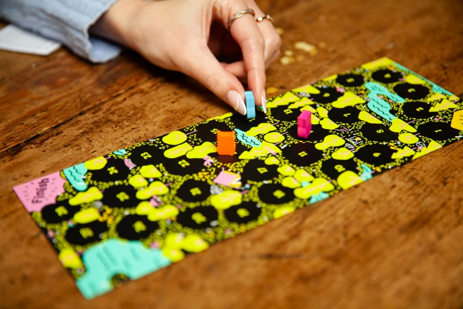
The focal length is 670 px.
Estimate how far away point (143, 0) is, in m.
0.520
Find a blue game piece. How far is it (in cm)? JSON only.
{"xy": [250, 104], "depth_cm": 45.1}
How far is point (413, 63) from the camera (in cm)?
52.3
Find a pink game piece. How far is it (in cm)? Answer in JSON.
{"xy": [304, 124], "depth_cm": 42.7}
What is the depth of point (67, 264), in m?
0.357
